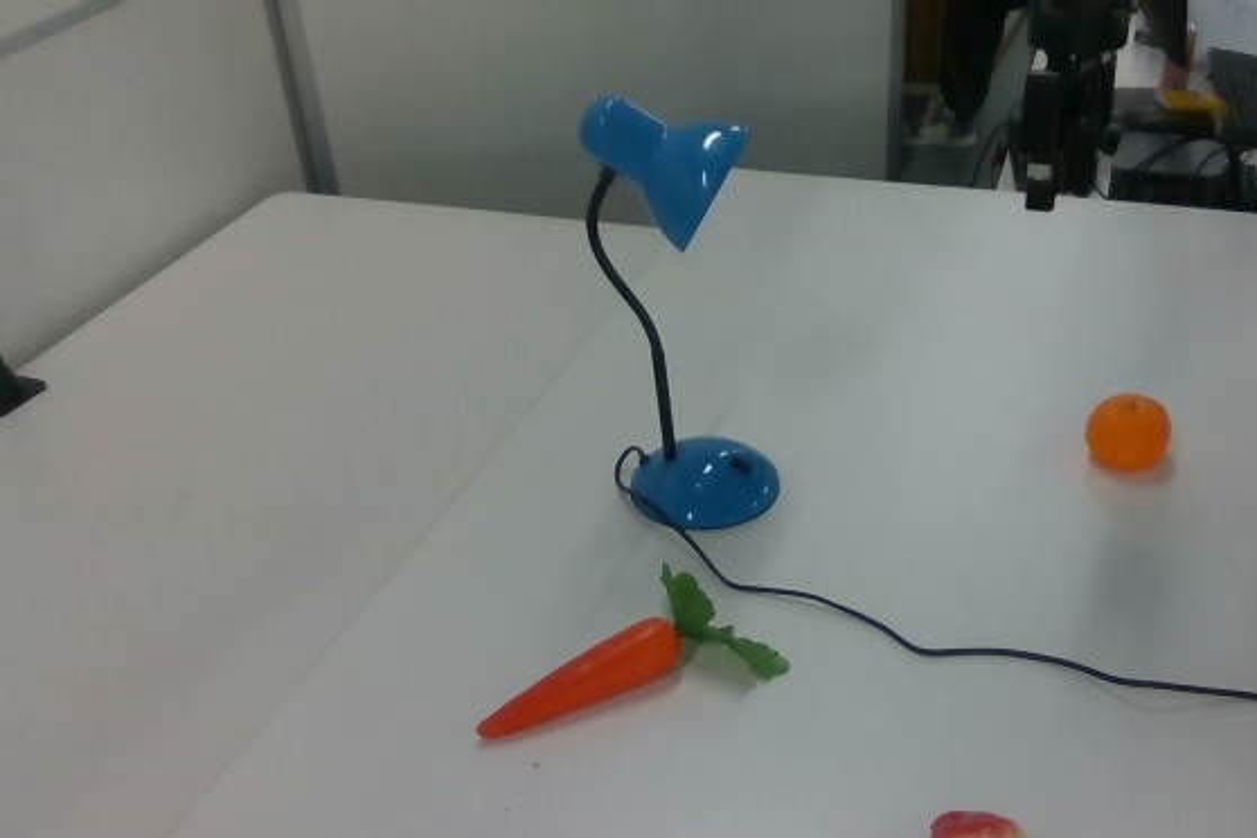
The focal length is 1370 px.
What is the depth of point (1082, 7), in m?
0.994
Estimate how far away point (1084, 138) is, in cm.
110.8
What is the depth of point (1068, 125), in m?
1.026
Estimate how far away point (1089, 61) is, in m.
1.042
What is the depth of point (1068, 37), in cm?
100.5
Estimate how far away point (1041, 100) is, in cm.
100.1
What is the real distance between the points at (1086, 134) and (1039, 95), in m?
0.123
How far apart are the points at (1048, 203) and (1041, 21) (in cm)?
13.2
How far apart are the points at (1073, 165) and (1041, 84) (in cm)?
13.6
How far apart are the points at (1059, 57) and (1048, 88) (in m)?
0.036
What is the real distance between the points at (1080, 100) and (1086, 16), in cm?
6.0
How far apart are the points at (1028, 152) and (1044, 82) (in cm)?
5.0
